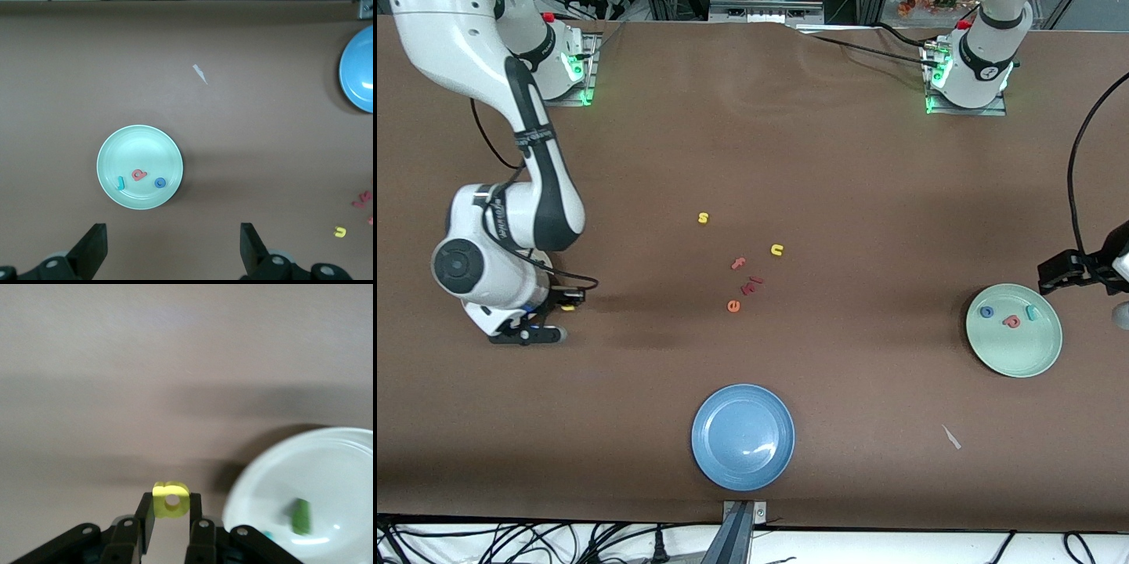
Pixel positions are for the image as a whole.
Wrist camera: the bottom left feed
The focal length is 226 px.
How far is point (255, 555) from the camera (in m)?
0.094
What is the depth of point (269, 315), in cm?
19.0
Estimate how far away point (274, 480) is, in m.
0.227
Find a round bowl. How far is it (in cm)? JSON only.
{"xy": [268, 500], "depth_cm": 23.4}
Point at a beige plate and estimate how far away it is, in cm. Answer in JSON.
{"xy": [326, 470], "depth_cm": 22.2}
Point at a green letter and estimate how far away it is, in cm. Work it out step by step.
Position in the image: (301, 516)
Edge pixels: (301, 499), (301, 534)
Size in the image = 534 − 499 = 35 px
Actual size ≈ 3.4 cm
Depth = focal length × actual size ÷ size in the image = 226 × 3.4 ÷ 35 = 22.0 cm
